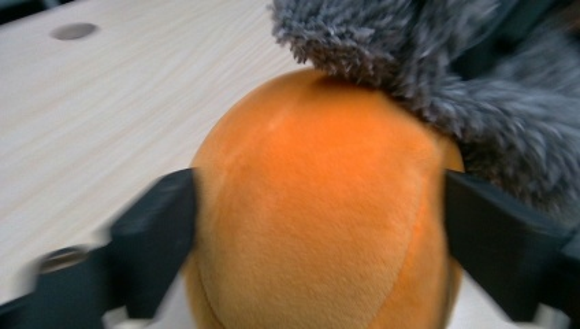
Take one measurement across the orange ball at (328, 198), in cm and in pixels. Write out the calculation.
Real span ≈ 6.7 cm
Edge pixels: (201, 198), (442, 198)
Span in pixels = 442 − 201 = 241 px
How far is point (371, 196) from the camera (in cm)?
7.5
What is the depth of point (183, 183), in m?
0.079
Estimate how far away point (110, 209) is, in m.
0.199
